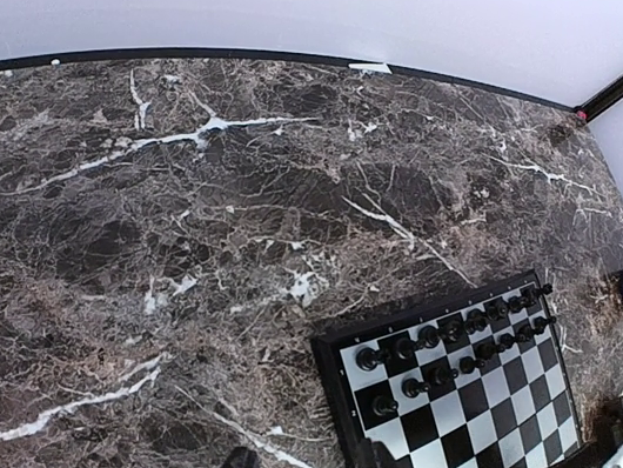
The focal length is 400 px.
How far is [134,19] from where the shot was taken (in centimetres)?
32.5

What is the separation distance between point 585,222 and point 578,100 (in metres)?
0.35

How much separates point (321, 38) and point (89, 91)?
257 millimetres

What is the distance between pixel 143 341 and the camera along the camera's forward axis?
0.834ft

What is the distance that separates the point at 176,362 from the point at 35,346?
0.10m

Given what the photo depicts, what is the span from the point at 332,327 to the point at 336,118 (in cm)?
21.0

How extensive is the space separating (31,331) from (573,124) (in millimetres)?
858

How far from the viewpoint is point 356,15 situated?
1.325 feet

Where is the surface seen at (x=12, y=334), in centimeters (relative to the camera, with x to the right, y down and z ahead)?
(-20.5, 6.8, 21.8)

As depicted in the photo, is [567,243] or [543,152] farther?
[543,152]

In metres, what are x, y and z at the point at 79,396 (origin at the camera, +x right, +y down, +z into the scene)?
(-0.154, 0.107, 0.222)

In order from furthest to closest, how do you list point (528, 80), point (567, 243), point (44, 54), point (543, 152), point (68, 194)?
point (528, 80), point (543, 152), point (567, 243), point (44, 54), point (68, 194)

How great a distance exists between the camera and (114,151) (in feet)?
0.98

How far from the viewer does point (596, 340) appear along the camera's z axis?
43.8 centimetres

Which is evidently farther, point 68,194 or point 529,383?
point 529,383

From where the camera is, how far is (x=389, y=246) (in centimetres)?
36.1

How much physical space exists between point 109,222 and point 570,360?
0.51 m

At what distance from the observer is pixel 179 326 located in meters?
0.27

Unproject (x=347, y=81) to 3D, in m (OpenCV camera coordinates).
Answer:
(0.040, -0.170, 0.428)

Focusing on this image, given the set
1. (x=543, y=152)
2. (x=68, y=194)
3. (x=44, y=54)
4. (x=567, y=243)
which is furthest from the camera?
(x=543, y=152)

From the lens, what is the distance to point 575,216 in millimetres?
516

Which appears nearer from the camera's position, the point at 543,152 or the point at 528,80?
the point at 543,152

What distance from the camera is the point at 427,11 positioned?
0.41 metres
